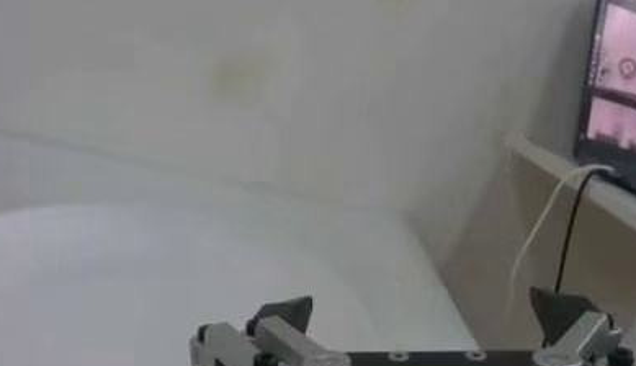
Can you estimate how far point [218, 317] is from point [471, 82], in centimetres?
49.6
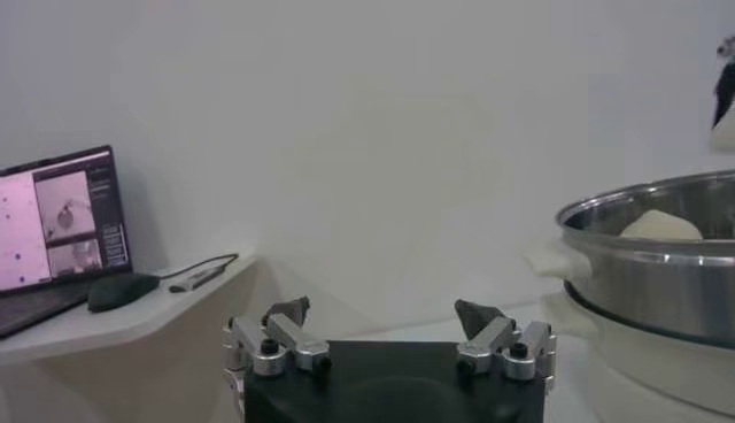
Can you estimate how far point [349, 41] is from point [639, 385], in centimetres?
64.4
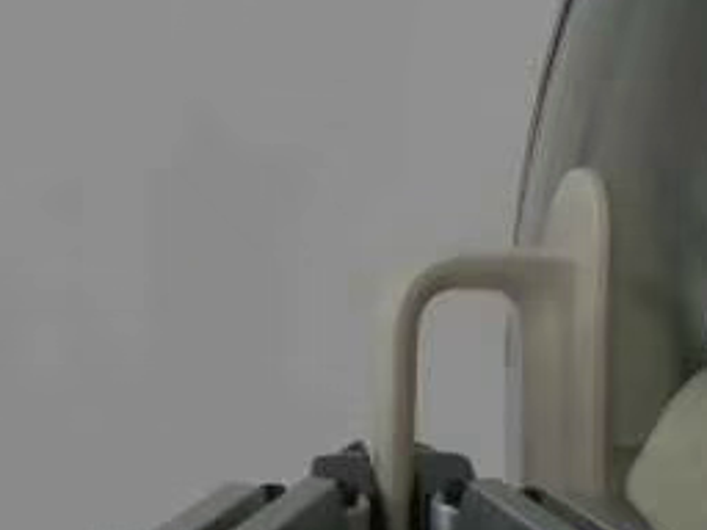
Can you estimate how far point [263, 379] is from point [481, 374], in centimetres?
12.9
